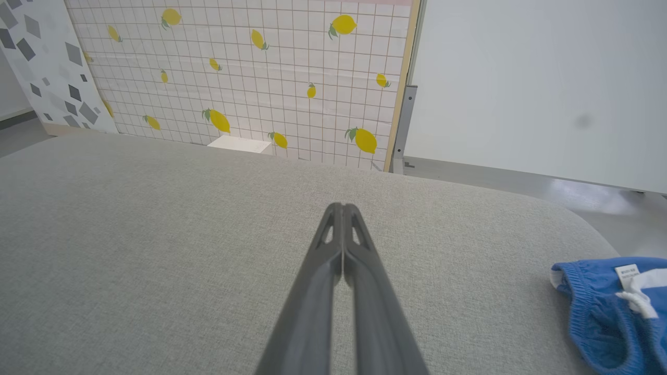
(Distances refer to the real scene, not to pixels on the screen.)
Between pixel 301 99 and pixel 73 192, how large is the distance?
2.286ft

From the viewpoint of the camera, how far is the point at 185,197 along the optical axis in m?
0.353

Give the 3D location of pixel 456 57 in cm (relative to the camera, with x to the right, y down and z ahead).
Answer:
(42.4, -44.7, 88.1)

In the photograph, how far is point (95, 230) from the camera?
294 millimetres

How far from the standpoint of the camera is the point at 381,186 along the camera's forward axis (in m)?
0.410

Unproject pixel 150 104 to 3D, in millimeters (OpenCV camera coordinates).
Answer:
(-775, -349, 1076)

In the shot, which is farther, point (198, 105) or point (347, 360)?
point (198, 105)

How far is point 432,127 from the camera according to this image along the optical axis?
103.3 cm

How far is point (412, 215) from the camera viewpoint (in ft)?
1.141

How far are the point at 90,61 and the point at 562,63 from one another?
1.785 meters

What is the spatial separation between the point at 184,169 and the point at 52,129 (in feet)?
5.461

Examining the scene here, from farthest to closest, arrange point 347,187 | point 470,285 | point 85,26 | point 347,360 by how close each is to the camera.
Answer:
point 85,26 > point 347,187 > point 470,285 > point 347,360

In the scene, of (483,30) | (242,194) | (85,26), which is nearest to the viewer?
(242,194)

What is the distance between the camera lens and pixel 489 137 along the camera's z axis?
3.291ft

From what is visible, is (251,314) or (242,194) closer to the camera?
(251,314)

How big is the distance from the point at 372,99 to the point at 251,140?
1.690 ft

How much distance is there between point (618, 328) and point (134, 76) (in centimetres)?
144.3

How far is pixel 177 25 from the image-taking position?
2.833 feet

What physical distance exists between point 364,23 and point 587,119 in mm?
864

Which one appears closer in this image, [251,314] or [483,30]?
[251,314]

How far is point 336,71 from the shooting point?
2.750ft

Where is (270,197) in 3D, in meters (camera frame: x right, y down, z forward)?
(-0.088, 0.015, 0.364)

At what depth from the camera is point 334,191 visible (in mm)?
386
